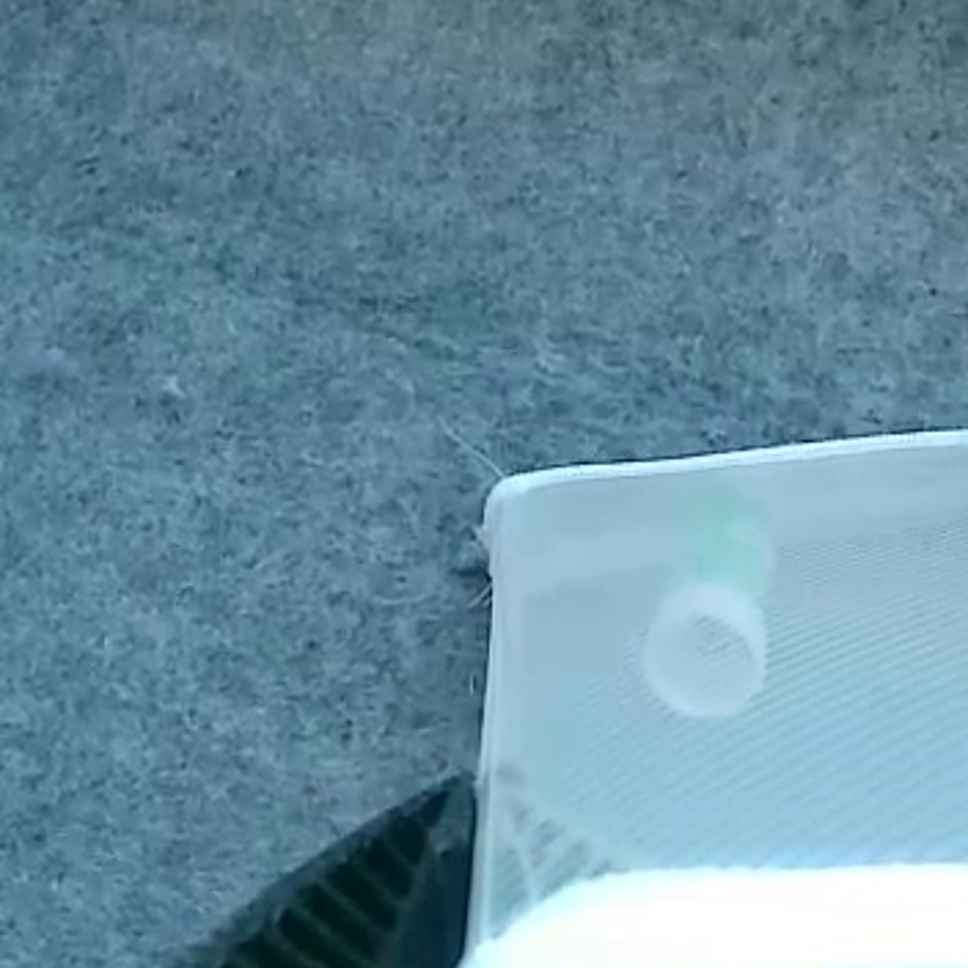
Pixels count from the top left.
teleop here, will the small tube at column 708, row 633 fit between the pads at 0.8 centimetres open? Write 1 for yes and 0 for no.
0
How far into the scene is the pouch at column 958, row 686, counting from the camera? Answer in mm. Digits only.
241
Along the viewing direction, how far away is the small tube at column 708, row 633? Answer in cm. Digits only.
24.4
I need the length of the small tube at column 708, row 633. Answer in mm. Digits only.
44
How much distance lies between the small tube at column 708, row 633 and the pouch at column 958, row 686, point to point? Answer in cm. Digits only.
4.9
